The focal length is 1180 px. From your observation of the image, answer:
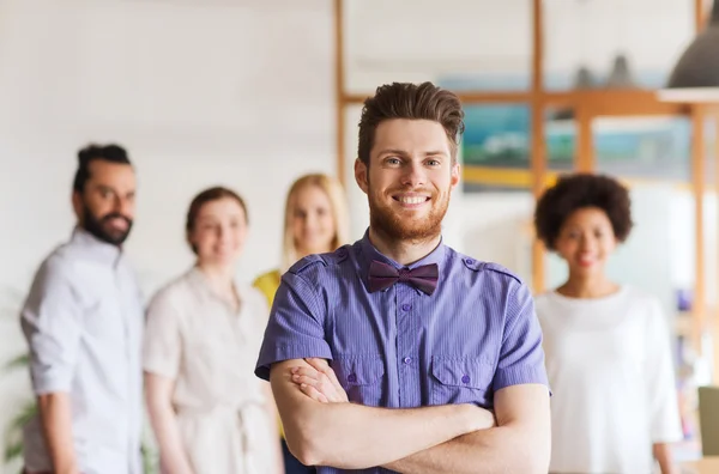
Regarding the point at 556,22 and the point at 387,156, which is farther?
the point at 556,22

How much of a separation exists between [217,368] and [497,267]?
8.43 ft

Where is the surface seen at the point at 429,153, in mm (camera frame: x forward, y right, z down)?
(2484, 148, -176)

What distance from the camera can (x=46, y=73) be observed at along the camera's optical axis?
675cm

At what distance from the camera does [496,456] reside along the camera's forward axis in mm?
2475

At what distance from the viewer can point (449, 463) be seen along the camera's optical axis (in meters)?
2.45

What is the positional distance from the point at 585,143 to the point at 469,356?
5.18 metres

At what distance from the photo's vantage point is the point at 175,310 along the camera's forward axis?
5020mm

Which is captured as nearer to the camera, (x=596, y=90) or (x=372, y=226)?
(x=372, y=226)

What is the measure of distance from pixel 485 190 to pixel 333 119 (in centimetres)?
107

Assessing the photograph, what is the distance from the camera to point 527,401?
2508mm

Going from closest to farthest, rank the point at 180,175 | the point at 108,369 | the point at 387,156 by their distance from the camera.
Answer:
the point at 387,156 < the point at 108,369 < the point at 180,175

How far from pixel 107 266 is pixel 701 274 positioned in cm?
413

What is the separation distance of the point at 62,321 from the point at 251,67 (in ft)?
9.57

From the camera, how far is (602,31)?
7434 mm

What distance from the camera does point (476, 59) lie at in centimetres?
738

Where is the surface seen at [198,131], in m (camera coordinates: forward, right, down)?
(7.07, -0.97, -0.64)

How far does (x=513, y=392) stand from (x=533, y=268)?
16.5 feet

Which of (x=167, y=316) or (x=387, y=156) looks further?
(x=167, y=316)

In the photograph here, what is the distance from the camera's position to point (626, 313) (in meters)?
4.18

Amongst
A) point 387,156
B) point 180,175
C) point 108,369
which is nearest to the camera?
point 387,156

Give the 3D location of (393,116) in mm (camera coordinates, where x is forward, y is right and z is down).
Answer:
(2514, 73, -257)

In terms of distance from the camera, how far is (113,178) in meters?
4.97
